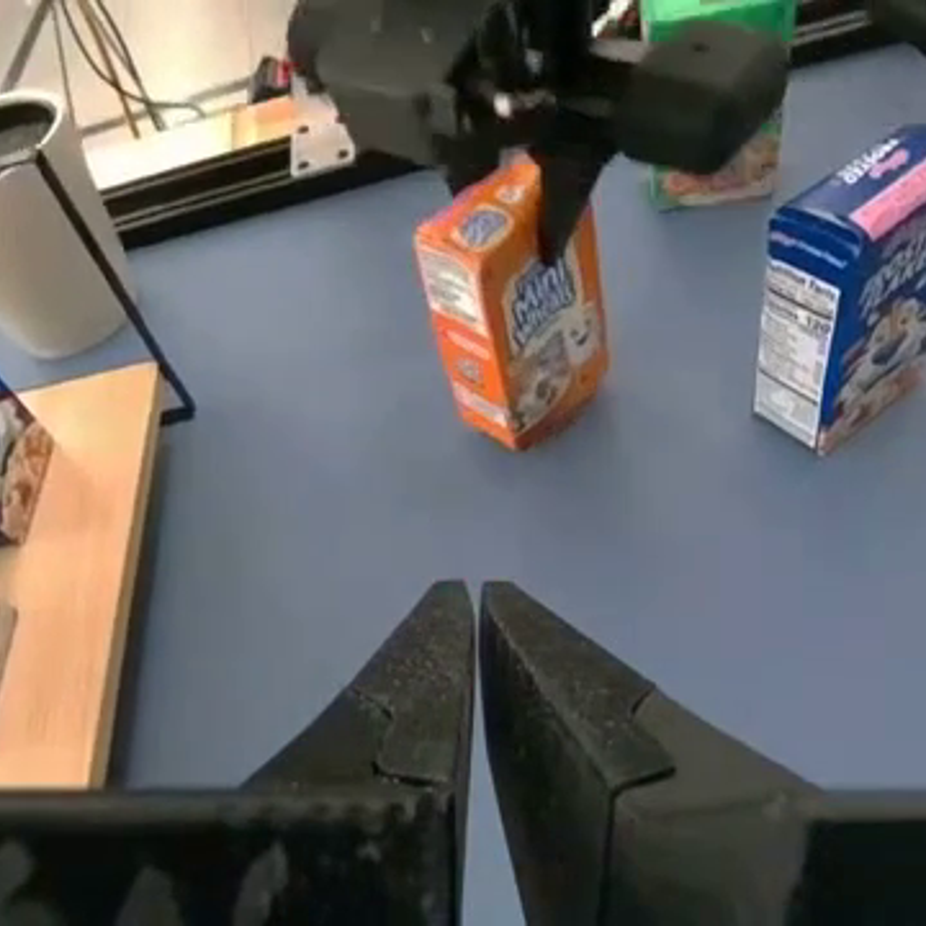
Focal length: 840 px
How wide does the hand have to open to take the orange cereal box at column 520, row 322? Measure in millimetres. around 82 millimetres
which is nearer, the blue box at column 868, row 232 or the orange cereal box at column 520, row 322 the blue box
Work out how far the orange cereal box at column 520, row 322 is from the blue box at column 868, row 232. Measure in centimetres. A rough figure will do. around 14 centimetres
